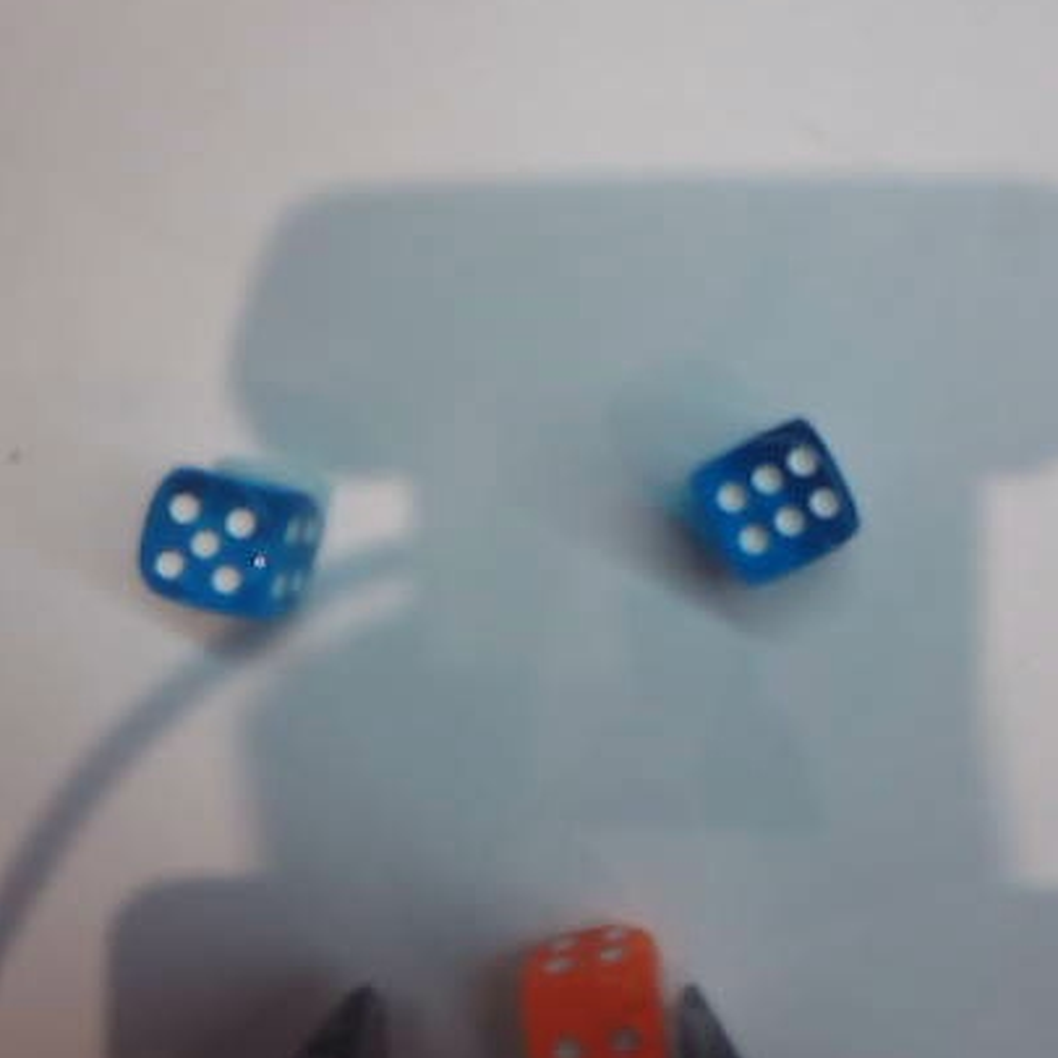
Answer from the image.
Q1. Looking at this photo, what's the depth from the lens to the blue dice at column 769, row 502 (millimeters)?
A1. about 101 mm

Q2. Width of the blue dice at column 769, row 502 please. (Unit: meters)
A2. about 0.012 m

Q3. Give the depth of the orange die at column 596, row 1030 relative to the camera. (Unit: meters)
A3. about 0.101 m

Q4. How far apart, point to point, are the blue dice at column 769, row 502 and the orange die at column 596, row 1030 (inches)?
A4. about 1.9 in

